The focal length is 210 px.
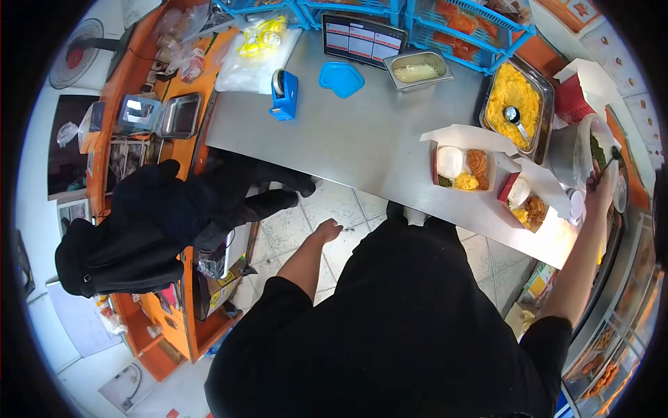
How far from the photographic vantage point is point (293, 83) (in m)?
0.576

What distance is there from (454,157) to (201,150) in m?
0.990

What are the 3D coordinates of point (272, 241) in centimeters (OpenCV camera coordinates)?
(-61.1, 20.3, 173.9)

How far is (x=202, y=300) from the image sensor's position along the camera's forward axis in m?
1.331

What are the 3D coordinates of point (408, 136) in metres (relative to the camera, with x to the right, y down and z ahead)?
(0.190, -0.242, 0.592)

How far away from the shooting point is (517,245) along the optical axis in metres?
0.575

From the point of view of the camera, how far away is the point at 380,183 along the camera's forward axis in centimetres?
61.8

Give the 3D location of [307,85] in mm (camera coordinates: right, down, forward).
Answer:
(-128, -448, 619)

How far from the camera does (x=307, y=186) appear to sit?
1.417 metres

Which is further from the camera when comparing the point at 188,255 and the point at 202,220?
the point at 188,255

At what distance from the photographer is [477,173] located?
1.711 feet

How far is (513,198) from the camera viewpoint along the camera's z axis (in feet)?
1.686

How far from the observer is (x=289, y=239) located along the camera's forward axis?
5.603 ft

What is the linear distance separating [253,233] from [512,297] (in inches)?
92.87

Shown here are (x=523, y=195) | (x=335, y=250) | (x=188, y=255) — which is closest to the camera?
(x=523, y=195)

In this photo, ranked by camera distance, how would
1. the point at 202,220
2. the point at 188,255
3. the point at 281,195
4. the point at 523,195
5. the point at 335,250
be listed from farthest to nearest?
the point at 335,250 → the point at 281,195 → the point at 188,255 → the point at 202,220 → the point at 523,195

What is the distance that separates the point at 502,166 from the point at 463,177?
0.170m

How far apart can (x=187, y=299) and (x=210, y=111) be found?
3.557 feet

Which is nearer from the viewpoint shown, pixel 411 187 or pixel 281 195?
pixel 411 187

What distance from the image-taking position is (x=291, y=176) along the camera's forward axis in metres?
1.283

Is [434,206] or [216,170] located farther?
[216,170]

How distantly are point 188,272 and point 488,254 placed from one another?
208.5 centimetres

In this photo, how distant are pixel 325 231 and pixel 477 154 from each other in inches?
20.31
